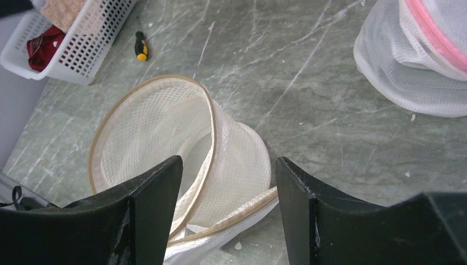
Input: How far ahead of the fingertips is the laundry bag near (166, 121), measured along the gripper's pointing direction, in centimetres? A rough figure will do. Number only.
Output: 12
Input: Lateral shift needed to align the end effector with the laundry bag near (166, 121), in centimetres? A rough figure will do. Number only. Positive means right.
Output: -9
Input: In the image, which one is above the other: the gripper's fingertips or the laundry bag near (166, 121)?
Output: the laundry bag near (166, 121)
